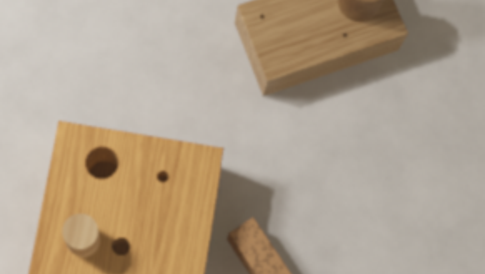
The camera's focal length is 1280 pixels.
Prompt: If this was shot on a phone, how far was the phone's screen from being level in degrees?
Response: 14°

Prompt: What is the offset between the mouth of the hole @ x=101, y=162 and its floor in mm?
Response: 53 mm

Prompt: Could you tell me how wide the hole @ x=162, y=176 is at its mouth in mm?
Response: 10 mm

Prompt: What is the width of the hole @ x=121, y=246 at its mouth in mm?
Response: 15 mm

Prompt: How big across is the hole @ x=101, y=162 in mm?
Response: 27 mm

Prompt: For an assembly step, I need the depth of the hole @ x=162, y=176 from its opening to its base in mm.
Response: 19 mm

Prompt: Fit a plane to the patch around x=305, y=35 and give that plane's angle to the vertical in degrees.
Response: 90°

